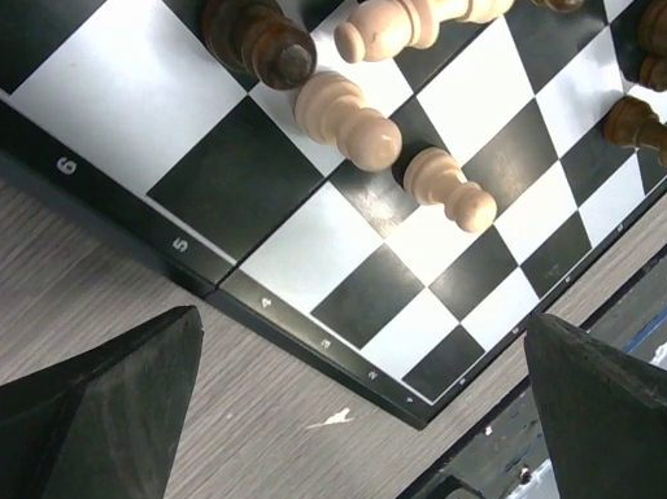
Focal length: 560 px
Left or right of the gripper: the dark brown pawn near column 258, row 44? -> left
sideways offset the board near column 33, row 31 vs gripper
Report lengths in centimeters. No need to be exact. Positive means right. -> -6
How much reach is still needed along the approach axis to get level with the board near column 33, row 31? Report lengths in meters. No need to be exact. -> 0.01
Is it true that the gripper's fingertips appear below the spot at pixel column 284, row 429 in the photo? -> no
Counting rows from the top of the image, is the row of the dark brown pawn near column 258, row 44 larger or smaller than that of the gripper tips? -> smaller
